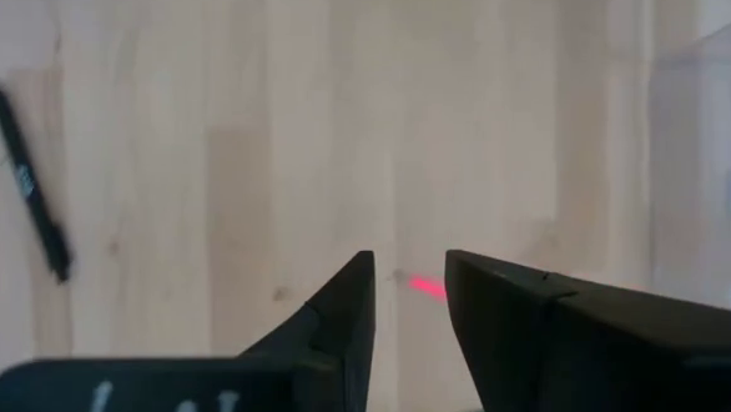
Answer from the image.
Estimate the distance between the camera and the surface at column 1, row 322. Report lengths in centimeters. Format: JSON

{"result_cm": 28.3}

distance camera the surface at column 275, row 1
Report lengths in centimeters. Format: JSON

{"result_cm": 30.6}

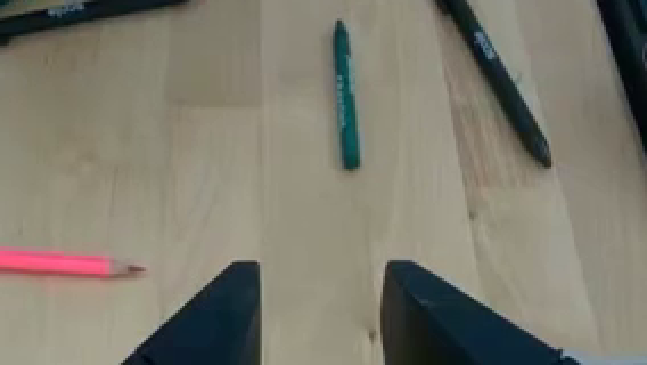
Estimate the distance between the camera and the surface at column 115, row 149. Report lengths in centimeters. Format: JSON

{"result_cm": 33.9}

distance camera the surface at column 276, row 229
Report lengths in centimeters. Format: JSON

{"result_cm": 33.0}

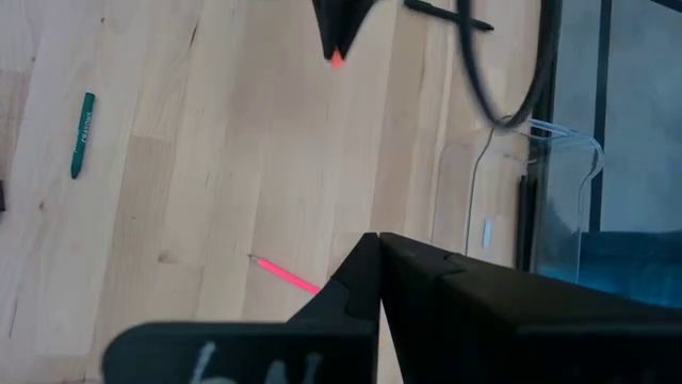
Estimate the distance between the camera and the surface at column 485, row 131. Report lengths in centimeters. Format: JSON

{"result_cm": 50.5}

distance camera the surface at column 501, row 227
Report lengths in centimeters. Format: JSON

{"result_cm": 50.7}

